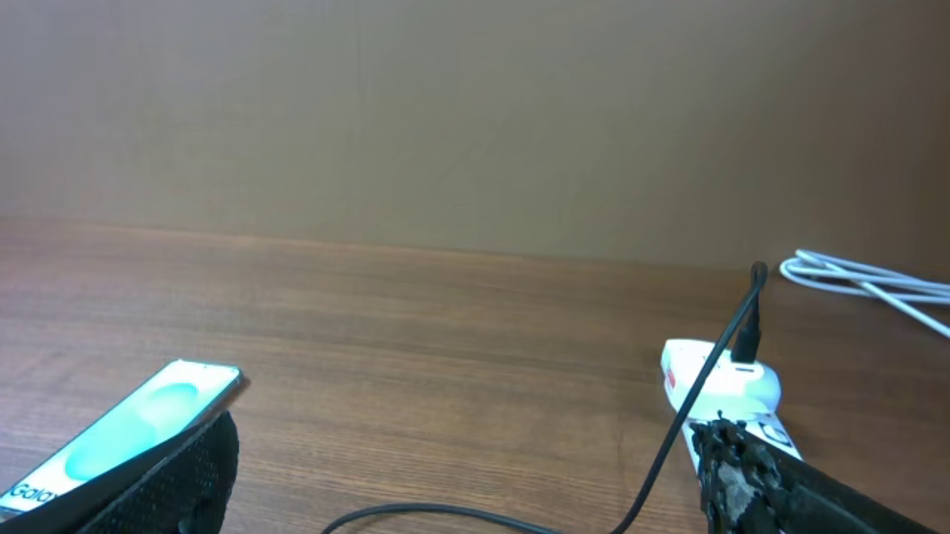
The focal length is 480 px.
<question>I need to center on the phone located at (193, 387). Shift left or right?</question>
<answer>left</answer>
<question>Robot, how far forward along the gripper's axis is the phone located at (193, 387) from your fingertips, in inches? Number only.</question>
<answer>8.9</answer>
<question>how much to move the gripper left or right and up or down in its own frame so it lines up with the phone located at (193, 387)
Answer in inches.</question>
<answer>8.6 left, then 6.7 down</answer>
